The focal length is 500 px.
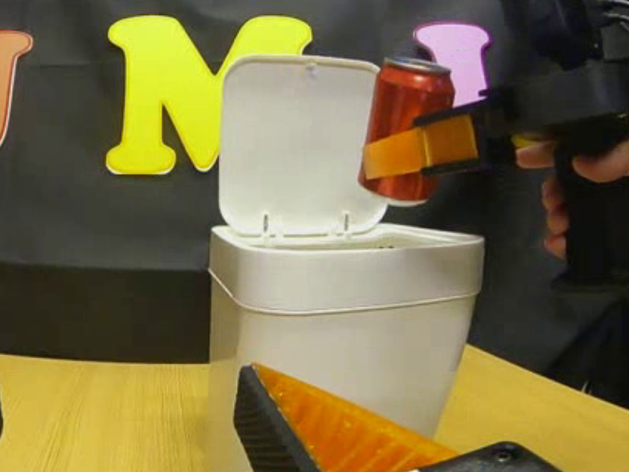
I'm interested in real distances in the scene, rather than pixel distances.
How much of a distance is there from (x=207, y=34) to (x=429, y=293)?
590 millimetres

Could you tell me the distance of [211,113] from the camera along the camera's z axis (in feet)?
2.347

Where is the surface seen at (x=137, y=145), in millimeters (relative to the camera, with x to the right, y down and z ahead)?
(-260, -152, 686)

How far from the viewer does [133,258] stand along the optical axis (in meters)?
0.685

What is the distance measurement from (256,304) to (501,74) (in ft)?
2.472

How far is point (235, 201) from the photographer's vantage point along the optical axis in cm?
46.1

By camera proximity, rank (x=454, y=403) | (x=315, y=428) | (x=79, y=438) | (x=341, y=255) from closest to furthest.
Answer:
(x=315, y=428)
(x=341, y=255)
(x=79, y=438)
(x=454, y=403)

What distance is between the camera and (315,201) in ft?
1.604

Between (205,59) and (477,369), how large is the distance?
0.697 metres

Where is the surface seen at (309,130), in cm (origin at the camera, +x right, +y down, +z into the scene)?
(-0.3, -11.4, 47.2)

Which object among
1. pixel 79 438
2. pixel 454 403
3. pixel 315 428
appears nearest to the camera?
pixel 315 428

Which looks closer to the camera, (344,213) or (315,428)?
(315,428)

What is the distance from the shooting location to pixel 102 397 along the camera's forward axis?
1.807 feet

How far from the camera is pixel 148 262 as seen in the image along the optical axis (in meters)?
0.692

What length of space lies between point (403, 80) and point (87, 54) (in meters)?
0.580

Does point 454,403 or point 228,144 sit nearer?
point 228,144

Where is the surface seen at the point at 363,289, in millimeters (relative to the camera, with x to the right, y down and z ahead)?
(33, 39, 323)

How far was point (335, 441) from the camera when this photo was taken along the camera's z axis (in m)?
0.116

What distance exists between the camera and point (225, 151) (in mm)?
449

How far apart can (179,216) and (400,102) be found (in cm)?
48.7

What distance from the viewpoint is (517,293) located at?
906mm

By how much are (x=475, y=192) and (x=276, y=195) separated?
498 mm
